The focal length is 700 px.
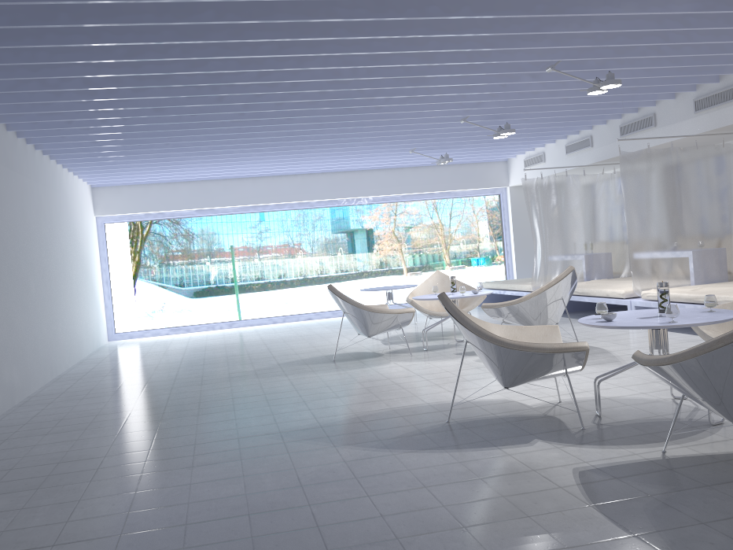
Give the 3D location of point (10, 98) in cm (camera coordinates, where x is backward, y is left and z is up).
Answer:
(-546, 281, 139)

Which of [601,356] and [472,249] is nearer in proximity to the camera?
[601,356]

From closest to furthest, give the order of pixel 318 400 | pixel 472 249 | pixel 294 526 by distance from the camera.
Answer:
pixel 294 526, pixel 318 400, pixel 472 249

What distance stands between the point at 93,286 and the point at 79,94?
526cm

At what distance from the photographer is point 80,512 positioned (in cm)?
301

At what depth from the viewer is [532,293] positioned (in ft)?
20.3

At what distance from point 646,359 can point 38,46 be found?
12.6ft

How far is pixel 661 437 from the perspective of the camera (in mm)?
3416

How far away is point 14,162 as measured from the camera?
6590 mm

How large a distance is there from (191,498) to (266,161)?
7.49 m

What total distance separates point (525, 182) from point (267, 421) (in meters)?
6.11

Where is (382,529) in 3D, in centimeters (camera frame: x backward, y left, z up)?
(-256, -6, -94)

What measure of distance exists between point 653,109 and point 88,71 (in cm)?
635

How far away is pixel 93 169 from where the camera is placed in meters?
9.22

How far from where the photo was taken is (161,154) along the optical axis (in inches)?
344

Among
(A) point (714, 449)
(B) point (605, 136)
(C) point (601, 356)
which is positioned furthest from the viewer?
(B) point (605, 136)

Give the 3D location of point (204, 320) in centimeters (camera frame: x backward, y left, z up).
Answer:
(-1302, 303, -86)

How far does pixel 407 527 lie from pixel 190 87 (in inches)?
171

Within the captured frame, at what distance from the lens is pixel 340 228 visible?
44.5ft

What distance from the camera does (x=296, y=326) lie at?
10799 mm

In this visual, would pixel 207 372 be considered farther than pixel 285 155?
No

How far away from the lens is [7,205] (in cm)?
622

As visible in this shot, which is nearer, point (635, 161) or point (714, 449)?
point (714, 449)
